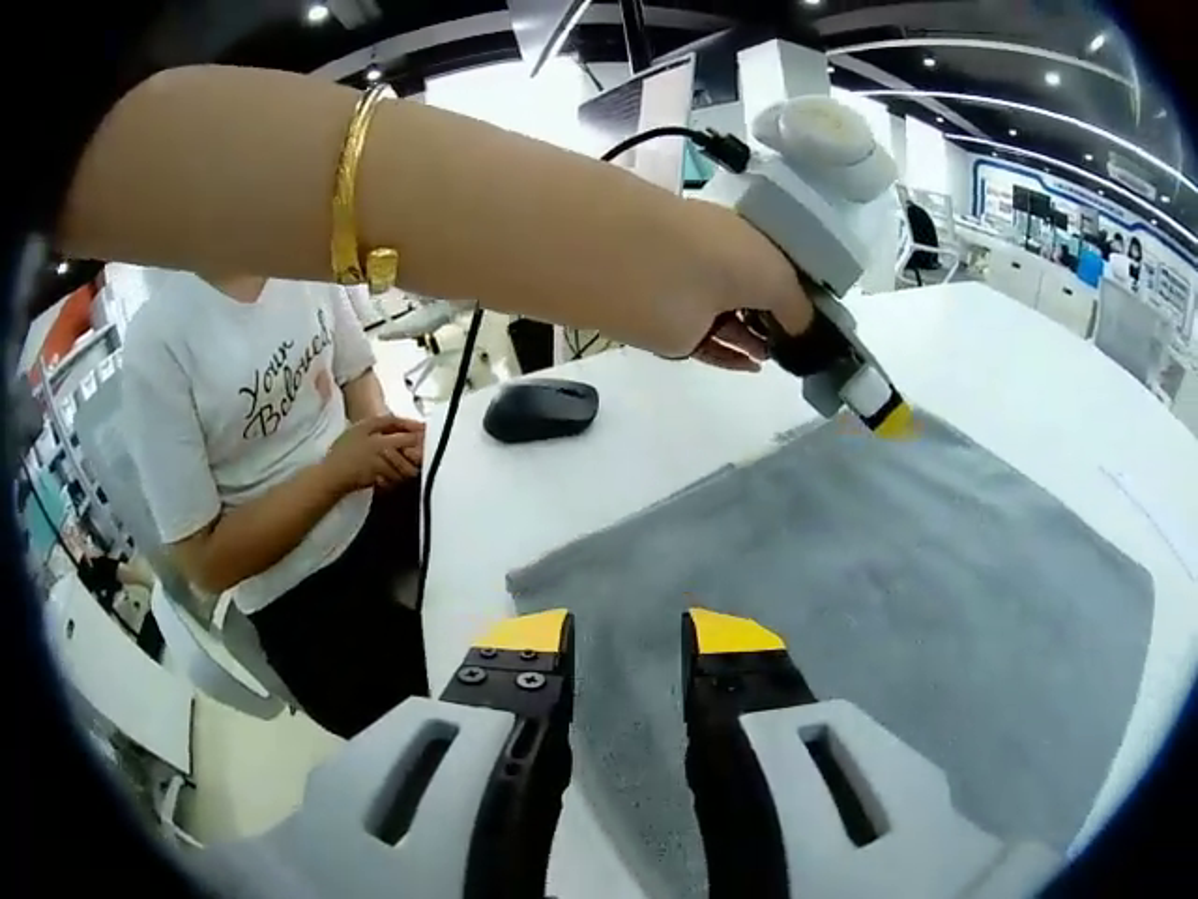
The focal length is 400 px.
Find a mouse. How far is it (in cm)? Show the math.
Pixel: (541, 407)
Edges: (487, 410), (598, 410)
Size in the image = 598 - 487 = 111 px
True size ≈ 9.4 cm
Distance from the camera = focal length · true size / size in the image = 400 · 9.4 / 111 = 33.9 cm
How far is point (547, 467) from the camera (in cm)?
29.4
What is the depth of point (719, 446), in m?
0.29
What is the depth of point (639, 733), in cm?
13.8
